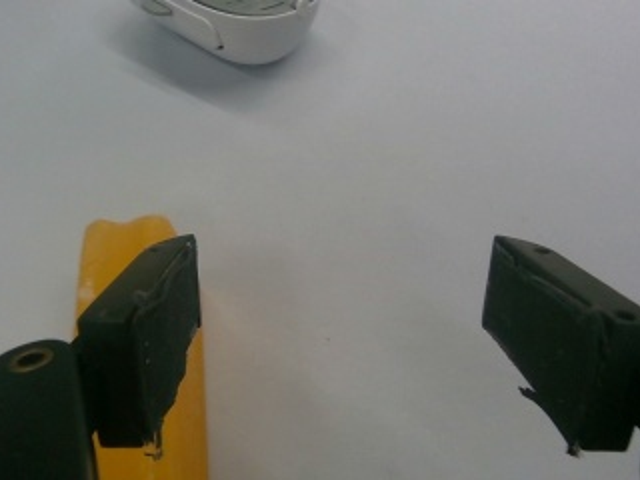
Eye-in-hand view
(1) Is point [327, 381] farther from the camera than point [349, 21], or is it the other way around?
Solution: Point [349, 21].
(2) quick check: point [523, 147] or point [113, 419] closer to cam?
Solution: Point [113, 419].
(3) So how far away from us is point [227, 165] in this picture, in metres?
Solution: Around 0.246 meters.
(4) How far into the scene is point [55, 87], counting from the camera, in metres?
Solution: Around 0.271 meters.
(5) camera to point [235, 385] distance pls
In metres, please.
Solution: Around 0.191 meters.
